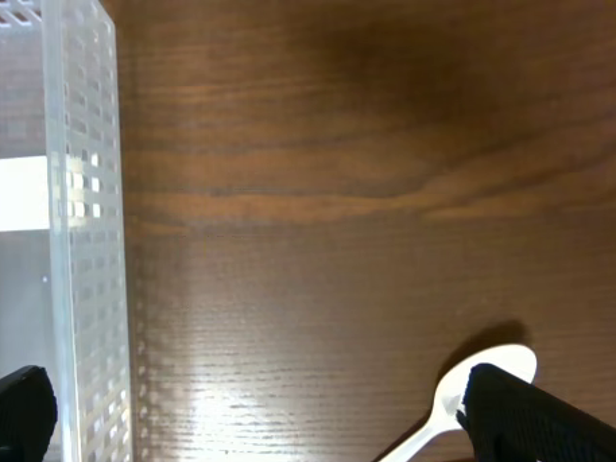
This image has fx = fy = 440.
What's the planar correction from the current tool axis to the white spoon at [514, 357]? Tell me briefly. Move 0.144m right and 0.086m down.
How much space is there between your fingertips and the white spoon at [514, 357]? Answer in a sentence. The separation between the fingertips and the white spoon at [514, 357] measures 0.206m.
